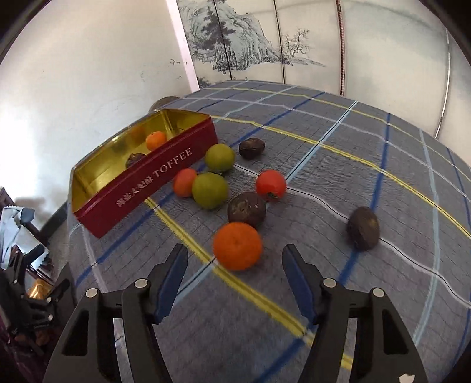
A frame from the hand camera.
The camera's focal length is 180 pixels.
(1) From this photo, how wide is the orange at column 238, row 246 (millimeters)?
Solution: 37 millimeters
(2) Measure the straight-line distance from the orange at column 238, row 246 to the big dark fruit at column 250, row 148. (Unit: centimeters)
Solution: 14.0 centimeters
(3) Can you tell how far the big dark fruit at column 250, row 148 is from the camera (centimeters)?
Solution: 22.2 centimeters
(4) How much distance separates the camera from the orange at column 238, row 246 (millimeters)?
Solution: 124 millimeters
